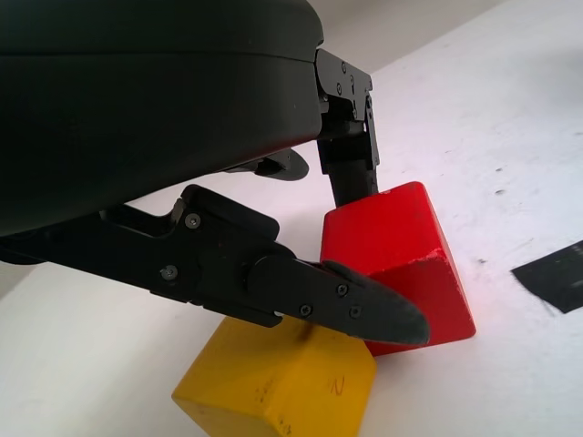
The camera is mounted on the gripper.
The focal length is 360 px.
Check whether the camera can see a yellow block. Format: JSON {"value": true}
